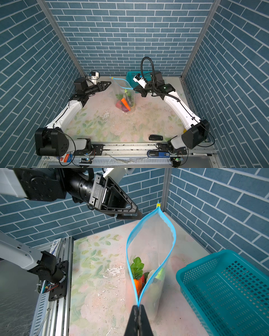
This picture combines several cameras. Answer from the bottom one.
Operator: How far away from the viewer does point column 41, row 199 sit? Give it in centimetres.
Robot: Approx. 19.9 cm.
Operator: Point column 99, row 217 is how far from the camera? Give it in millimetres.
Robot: Approx. 655 mm.
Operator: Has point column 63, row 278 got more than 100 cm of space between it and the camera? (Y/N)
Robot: N.
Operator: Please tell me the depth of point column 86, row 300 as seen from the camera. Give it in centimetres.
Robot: Approx. 41.0 cm.
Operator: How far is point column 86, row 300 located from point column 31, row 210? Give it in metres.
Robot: Approx. 0.532 m.
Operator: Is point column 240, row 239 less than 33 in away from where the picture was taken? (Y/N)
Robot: Y.
